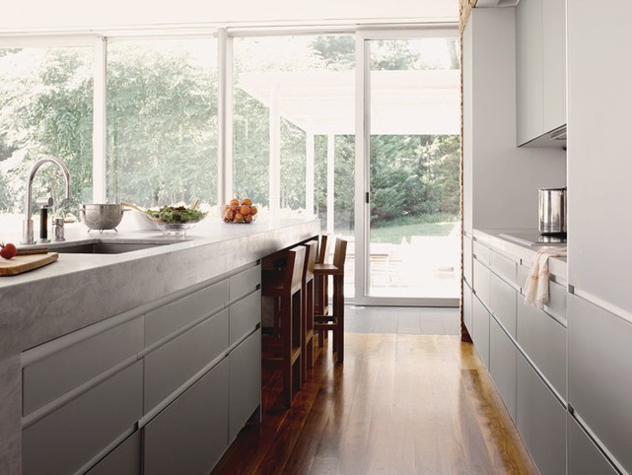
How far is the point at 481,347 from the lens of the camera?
3951 millimetres

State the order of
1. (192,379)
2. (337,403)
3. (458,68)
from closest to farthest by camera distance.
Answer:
(192,379), (337,403), (458,68)

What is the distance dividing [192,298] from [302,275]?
4.73 feet

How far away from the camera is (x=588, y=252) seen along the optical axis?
177cm

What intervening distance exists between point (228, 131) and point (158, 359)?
486cm

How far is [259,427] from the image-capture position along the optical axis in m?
3.06

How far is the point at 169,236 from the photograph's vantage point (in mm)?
2739

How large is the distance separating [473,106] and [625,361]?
338 centimetres

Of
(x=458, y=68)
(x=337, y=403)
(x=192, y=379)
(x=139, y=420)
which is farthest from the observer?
(x=458, y=68)

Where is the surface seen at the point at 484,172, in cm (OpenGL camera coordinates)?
(119, 45, -457)

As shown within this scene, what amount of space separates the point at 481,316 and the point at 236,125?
3.55 m

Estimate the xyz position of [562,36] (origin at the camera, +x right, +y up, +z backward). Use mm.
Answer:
(1188, 967, -3089)

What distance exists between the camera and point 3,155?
6.96 m

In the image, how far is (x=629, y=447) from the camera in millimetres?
1454

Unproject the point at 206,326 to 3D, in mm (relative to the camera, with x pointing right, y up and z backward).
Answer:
(-378, -307, -2314)

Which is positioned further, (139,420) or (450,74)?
(450,74)

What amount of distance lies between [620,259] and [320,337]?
345cm

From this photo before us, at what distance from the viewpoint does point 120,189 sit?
680cm

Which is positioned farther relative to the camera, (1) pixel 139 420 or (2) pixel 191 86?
(2) pixel 191 86

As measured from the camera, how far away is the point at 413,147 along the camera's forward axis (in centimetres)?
640

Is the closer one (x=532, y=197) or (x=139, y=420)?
(x=139, y=420)

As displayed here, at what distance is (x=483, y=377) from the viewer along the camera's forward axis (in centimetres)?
393

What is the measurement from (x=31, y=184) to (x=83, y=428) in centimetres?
124
